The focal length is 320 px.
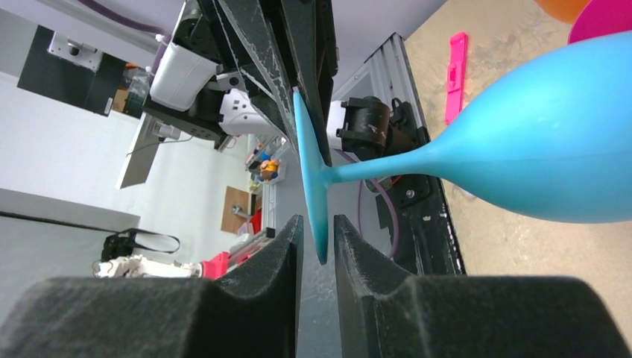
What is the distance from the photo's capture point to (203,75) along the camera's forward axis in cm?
37.6

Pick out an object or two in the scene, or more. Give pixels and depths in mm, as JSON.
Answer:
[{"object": "bowl", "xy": [551, 142], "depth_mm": 108}, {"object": "stem", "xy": [380, 164], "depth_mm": 135}]

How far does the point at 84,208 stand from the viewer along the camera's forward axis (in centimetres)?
229.9

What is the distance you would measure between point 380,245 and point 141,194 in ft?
8.106

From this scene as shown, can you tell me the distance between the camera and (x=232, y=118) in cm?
49.4

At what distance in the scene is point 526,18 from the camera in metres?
0.459

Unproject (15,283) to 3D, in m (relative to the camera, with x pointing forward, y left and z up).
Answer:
(2.003, 1.919, -0.621)

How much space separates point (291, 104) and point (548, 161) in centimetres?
10.6

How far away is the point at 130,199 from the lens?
2.449 metres

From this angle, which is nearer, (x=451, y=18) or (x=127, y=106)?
(x=451, y=18)

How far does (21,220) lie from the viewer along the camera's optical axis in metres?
2.136

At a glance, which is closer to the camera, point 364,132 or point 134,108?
point 364,132

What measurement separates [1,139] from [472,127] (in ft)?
9.689

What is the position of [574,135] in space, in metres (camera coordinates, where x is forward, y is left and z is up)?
(0.103, -0.082, 0.016)

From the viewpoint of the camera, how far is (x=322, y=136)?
0.153 metres

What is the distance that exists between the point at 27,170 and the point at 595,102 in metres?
2.893

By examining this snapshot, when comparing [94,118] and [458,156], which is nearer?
[458,156]

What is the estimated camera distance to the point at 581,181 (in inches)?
4.24
